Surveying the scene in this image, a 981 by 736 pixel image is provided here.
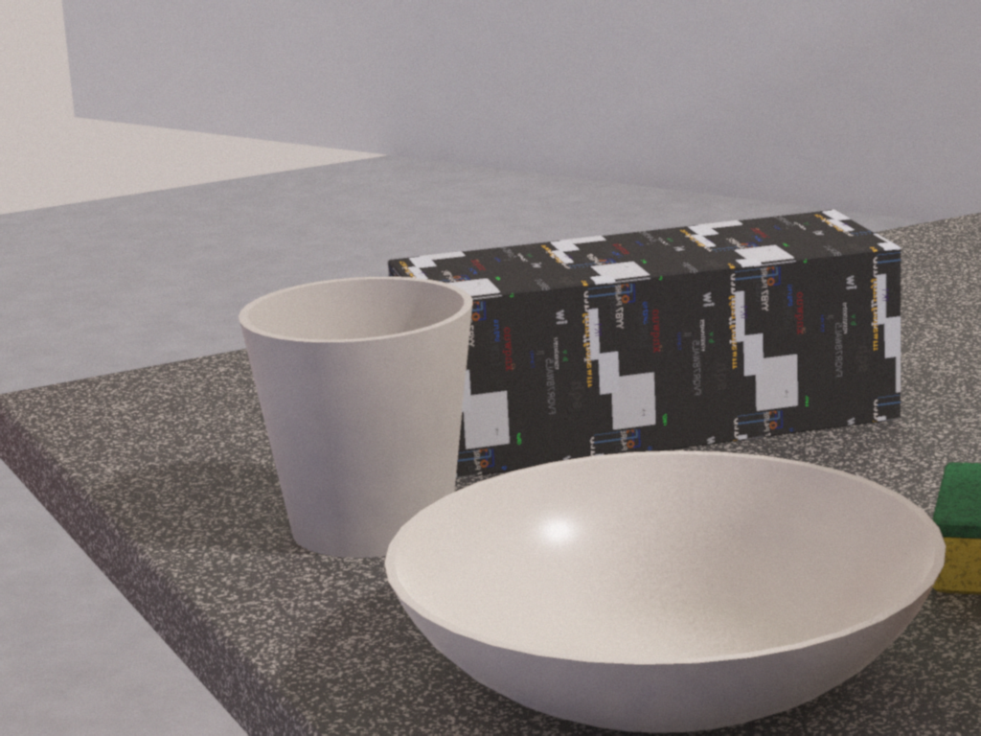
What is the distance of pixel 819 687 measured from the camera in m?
0.65

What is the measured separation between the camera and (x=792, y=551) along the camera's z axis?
2.467 ft

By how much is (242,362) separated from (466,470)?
0.20m

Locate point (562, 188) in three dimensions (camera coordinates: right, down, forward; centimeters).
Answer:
(16.3, -40.5, 510.2)

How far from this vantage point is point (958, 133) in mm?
4549

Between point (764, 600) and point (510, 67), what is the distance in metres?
4.55

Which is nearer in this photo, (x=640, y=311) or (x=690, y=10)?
(x=640, y=311)

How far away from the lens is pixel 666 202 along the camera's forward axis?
16.136 ft

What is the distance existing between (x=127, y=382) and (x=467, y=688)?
1.229 feet

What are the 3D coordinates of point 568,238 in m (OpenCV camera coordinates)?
(0.161, -0.268, 4.667)

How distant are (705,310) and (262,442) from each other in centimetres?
19.5

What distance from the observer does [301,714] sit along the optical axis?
700mm

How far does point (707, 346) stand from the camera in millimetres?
901

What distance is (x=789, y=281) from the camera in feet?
2.96

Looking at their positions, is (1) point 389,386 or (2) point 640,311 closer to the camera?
(1) point 389,386

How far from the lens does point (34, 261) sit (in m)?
4.72

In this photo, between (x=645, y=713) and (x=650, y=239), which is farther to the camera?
(x=650, y=239)
